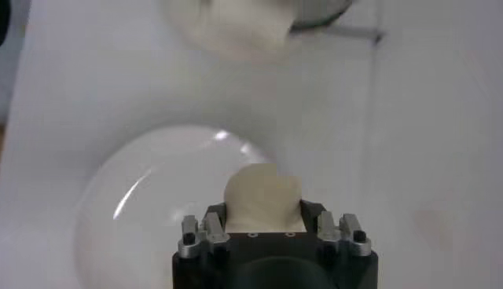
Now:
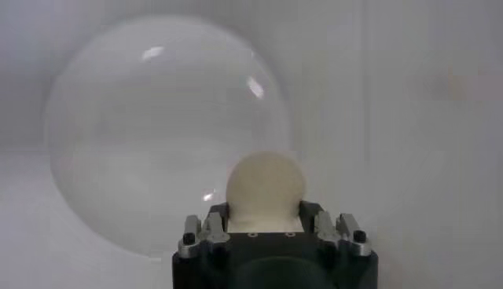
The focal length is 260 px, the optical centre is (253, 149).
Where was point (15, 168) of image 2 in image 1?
[44, 235]
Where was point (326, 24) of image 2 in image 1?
[333, 136]
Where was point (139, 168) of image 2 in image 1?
[147, 247]
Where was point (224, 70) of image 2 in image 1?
[237, 169]
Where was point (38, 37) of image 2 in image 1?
[93, 129]
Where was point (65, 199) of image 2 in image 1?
[77, 268]
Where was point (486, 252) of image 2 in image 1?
out of view
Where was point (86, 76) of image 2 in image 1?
[121, 166]
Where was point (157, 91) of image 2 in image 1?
[177, 182]
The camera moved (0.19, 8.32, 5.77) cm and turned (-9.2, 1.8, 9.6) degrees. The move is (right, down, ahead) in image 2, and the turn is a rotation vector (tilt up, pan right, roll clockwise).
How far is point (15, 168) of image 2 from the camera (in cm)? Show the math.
Match in image 1: (44, 235)
Lens distortion: small
Corrected for the turn = (44, 235) rotated by (9.2, -1.8, -9.6) degrees = (55, 225)
Shift in y = 225 - 168 = 57 px
Pixels from centre = 225 - 149 = 76 px
Depth = (focal length * move down - pixels from centre * move ahead) / shift = (260 * 8.32 - 76 * 5.77) / 57 = (2163.2 - 438.52) / 57 = 1724.68 / 57 = 30.3 cm
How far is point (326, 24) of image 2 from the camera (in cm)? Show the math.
Match in image 1: (333, 136)
Lens distortion: small
Corrected for the turn = (333, 136) rotated by (9.2, -1.8, -9.6) degrees = (319, 81)
Shift in y = 81 - 24 = 57 px
Pixels from centre = 81 - 149 = -68 px
Depth = (focal length * move down - pixels from centre * move ahead) / shift = (260 * 8.32 - (-68) * 5.77) / 57 = (2163.2 - (-392.36)) / 57 = 2555.56 / 57 = 44.8 cm
